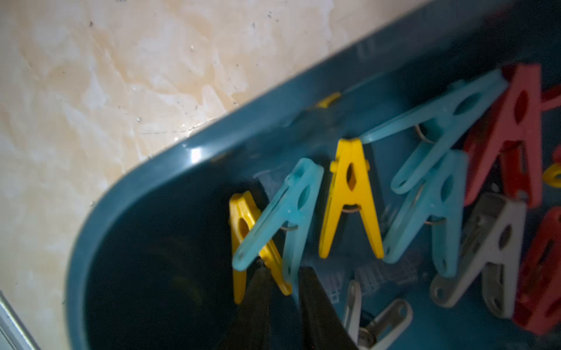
The light-blue clothespin at column 447, row 115 would end up on which side, left or right, if the picture were turned through 180°?
=> left
Which side of the gripper, right or left, faces away from the red clothespin at column 505, row 135 in the camera image?
=> left
Imagine wiping the image blank with a sideways stroke beginning at the right border. Does the red clothespin at column 505, row 135 vanish ahead of the centre point?
=> yes
Could the gripper sweep through the whole right half of the photo and hit the light-blue clothespin at column 447, row 115?
=> yes
